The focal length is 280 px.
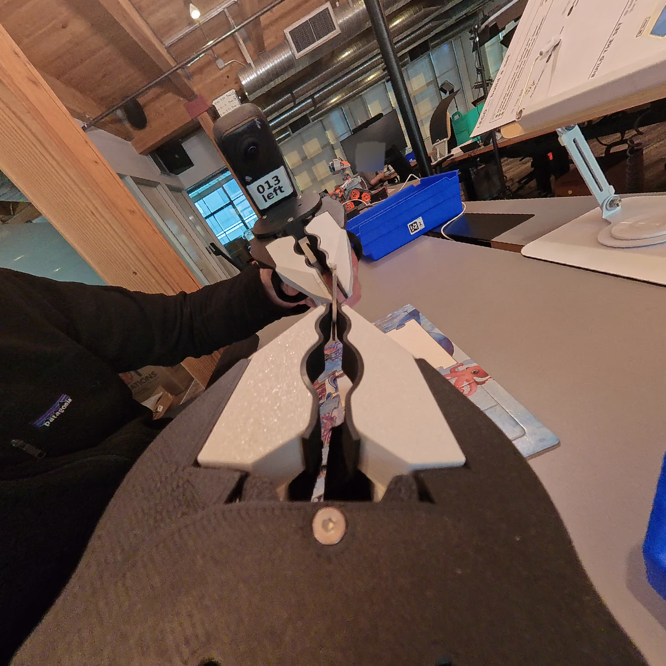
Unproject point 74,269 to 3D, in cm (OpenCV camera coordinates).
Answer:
(-264.8, -65.6, 286.5)

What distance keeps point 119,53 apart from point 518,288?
205.64 inches

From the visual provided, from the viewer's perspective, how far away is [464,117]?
2669 mm

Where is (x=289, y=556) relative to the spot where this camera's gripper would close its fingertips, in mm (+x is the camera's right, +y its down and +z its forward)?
(-8, 51, -107)

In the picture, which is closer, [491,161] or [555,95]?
[555,95]

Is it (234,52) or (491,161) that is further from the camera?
(234,52)

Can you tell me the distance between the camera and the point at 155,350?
0.44m

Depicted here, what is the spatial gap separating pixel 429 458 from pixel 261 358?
6.0cm

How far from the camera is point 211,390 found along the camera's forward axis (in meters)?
0.08

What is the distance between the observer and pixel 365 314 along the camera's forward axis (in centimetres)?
51.8

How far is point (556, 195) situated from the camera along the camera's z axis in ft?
6.55

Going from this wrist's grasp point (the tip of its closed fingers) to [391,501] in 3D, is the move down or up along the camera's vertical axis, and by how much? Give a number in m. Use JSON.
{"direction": "down", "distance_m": 0.049}

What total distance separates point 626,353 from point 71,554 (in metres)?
0.52

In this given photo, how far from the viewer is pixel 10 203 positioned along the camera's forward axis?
3464 mm

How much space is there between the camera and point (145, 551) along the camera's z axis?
4.7 cm

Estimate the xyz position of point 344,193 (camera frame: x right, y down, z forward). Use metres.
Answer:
(0.048, -0.564, 1.125)

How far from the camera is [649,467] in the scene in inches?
6.45

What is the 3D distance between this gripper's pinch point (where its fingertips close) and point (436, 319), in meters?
0.28

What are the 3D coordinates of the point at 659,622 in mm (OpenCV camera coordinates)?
(142, 126, 122)

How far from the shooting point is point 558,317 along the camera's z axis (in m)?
0.29

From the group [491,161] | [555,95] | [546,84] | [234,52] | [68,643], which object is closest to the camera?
[68,643]

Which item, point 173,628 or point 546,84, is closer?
point 173,628

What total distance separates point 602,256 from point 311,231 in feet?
1.14

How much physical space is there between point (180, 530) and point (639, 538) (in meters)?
0.22

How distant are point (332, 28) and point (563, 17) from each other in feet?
16.56

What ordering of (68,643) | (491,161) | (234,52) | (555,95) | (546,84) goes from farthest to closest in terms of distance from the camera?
(234,52) → (491,161) → (546,84) → (555,95) → (68,643)

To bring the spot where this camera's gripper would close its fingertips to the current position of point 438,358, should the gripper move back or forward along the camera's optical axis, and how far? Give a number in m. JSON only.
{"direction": "forward", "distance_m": 0.174}
